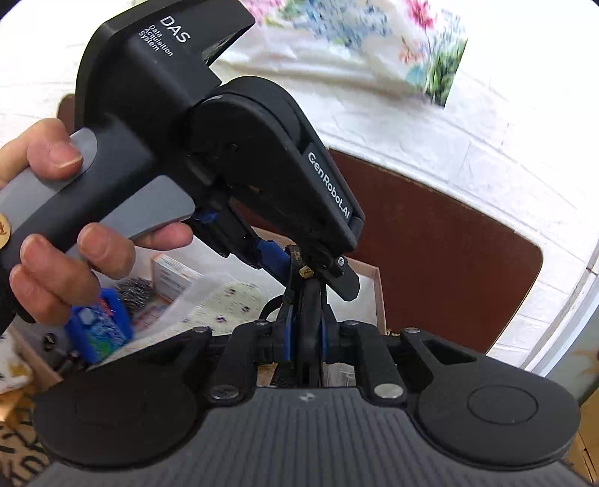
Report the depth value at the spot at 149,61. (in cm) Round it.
8
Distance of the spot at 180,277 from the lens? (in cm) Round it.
31
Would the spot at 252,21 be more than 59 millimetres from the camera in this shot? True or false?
true
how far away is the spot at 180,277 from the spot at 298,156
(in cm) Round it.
26
